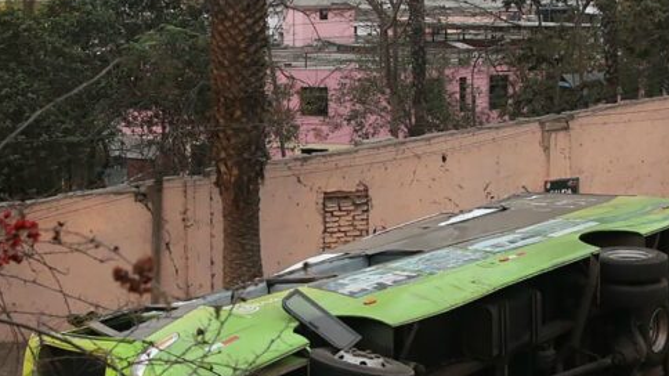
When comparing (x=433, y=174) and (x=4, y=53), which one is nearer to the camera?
(x=433, y=174)

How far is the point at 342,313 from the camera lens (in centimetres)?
758

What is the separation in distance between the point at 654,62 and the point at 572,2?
2428mm

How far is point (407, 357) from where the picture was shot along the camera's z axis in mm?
7846

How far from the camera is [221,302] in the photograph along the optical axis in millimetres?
7927

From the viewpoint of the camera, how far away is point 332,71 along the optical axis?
29794mm

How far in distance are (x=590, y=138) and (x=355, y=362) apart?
14843mm

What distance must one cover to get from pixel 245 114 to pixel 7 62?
29.1 ft

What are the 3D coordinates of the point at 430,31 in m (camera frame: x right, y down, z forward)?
(2.61, -4.31, 30.90)

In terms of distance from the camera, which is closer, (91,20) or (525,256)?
(525,256)

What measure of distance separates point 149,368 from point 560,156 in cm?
1492

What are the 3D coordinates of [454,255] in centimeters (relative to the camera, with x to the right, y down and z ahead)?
(94, 53, 908)

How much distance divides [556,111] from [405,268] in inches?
708

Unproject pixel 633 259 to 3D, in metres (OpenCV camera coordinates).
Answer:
(2.41, 0.57, 9.32)

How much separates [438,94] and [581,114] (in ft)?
19.0

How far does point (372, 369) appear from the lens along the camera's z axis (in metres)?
6.86

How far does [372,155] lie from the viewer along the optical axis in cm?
1800

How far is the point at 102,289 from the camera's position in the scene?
16.0m

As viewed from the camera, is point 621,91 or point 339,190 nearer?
point 339,190

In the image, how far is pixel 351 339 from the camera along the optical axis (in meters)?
7.17

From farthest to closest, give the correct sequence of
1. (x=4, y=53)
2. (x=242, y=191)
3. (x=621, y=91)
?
(x=621, y=91) > (x=4, y=53) > (x=242, y=191)

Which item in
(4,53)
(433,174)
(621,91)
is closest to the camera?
(433,174)

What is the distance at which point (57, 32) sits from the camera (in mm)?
22923
